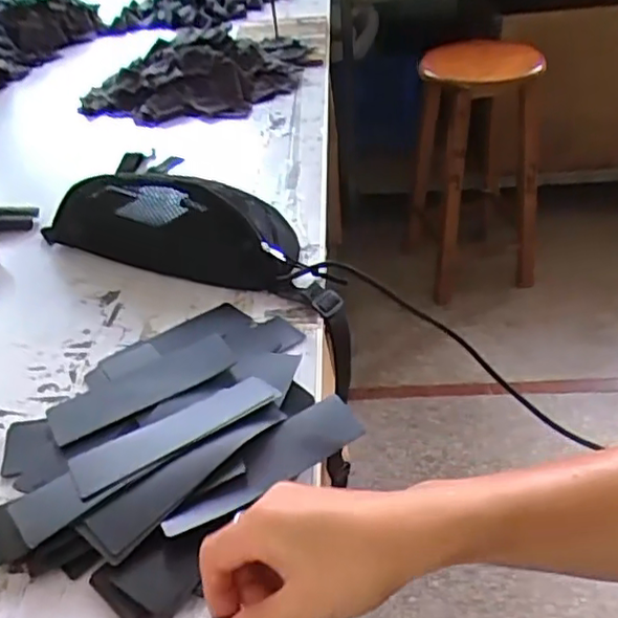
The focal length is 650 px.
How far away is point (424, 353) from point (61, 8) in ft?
3.67

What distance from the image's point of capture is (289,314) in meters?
0.61

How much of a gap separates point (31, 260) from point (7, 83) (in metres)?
0.66

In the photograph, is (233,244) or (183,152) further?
(183,152)

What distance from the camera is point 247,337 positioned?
22.57 inches

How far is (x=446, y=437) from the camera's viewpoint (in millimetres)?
1485

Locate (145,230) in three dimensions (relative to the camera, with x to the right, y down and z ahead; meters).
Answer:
(-0.174, -0.083, 0.695)

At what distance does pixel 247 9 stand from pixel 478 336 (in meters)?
0.93

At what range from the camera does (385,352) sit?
5.595 ft

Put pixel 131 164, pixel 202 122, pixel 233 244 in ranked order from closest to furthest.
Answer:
pixel 233 244, pixel 131 164, pixel 202 122

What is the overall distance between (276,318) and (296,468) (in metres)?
0.19

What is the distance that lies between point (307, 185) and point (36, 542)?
52.0cm

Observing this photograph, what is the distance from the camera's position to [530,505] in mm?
352

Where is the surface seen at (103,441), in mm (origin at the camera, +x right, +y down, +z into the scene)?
(-151, 97, 481)

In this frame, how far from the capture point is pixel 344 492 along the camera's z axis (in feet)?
1.22

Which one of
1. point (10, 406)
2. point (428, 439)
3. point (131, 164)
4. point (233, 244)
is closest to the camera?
point (10, 406)

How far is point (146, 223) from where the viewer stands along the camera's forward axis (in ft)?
2.30

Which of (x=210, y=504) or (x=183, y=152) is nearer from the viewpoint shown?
(x=210, y=504)

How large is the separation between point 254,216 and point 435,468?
37.31 inches

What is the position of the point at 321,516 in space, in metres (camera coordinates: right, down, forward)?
(0.006, 0.106, 0.335)

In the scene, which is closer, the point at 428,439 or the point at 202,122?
the point at 202,122

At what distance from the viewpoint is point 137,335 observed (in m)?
0.61

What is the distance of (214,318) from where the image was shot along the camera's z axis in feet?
1.98
